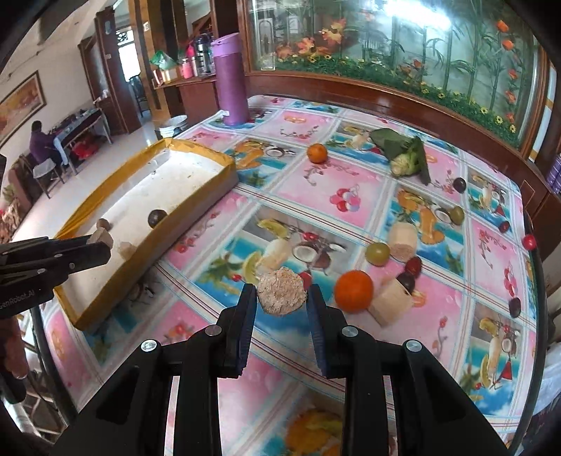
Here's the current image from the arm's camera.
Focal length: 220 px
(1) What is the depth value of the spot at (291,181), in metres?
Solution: 0.292 m.
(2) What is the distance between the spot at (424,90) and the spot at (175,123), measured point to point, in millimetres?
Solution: 1892 mm.
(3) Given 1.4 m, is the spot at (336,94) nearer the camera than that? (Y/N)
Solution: Y.
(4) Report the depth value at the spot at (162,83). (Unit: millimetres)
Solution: 1355 mm.
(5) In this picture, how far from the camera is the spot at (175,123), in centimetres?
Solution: 158.9 cm.
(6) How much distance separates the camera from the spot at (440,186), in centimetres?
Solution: 28.4 cm.
